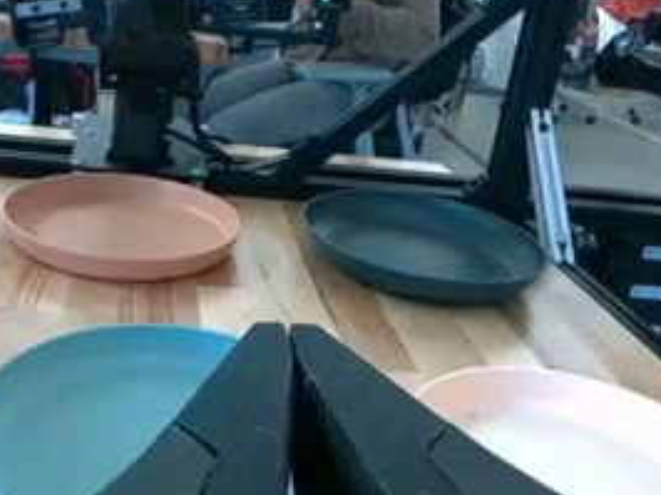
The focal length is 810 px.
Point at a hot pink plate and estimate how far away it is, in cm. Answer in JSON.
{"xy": [595, 439], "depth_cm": 44.1}
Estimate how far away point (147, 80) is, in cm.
72.5
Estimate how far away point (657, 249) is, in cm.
81.4
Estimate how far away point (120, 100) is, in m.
0.735
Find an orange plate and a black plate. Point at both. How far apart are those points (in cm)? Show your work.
Orange plate: pixel (125, 227), depth: about 65.9 cm
Black plate: pixel (428, 249), depth: about 67.6 cm
Difference across the image: about 25.3 cm
Depth difference = 67.6 - 65.9 = 1.7 cm
Distance = sqrt(difference across the image^2 + depth difference^2) = sqrt(25.3^2 + 1.7^2) = 25.4 cm
